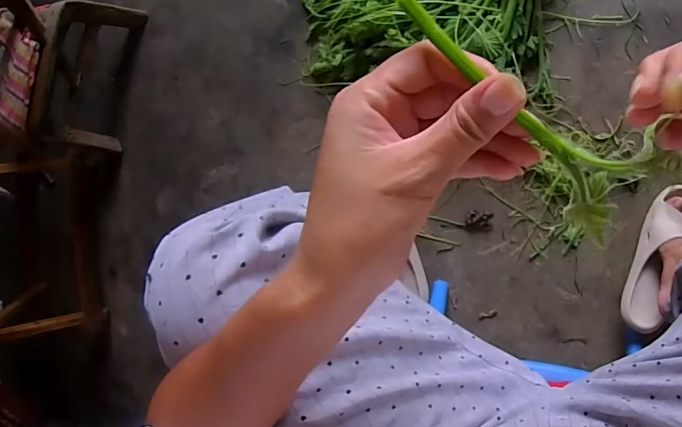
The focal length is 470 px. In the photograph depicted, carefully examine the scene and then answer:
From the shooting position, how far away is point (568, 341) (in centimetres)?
72.1

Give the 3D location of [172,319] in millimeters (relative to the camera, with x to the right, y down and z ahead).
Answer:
(-127, 74, 323)

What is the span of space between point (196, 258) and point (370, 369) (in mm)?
170

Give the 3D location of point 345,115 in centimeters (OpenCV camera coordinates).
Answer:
(0.1, -4.1, 19.8)

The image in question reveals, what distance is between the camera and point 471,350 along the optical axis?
0.466 metres

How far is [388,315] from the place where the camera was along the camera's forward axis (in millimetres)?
433

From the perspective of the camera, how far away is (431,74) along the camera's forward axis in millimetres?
191

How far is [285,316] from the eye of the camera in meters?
0.208

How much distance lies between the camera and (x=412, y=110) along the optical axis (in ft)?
0.677

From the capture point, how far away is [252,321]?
0.225m

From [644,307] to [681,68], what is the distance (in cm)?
60.3

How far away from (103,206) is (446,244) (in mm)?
828

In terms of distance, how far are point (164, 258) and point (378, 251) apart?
222 mm

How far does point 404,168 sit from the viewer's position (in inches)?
7.07

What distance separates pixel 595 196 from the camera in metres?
0.183

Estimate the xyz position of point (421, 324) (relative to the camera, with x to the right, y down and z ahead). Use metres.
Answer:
(0.077, 0.109, 0.448)
